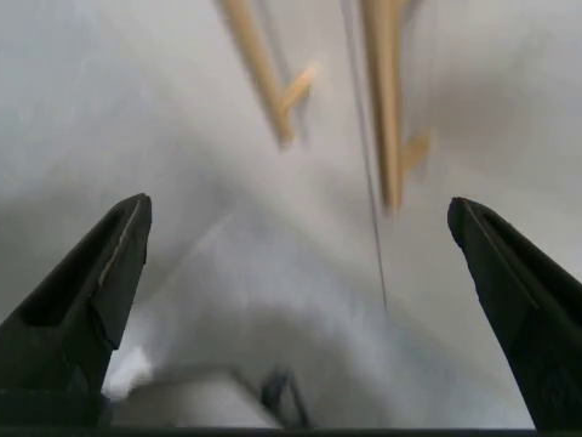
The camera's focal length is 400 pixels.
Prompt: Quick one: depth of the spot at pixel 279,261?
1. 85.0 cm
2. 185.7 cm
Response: 1

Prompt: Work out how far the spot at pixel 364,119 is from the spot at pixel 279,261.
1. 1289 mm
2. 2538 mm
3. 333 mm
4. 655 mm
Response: 4

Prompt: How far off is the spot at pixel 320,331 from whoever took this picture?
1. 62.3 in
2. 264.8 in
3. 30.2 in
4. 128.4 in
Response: 3

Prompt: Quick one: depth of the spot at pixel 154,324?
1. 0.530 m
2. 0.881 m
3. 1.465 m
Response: 2

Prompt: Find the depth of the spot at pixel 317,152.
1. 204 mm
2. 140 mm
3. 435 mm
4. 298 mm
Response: 4

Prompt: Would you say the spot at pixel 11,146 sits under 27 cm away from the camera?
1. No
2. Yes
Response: 1

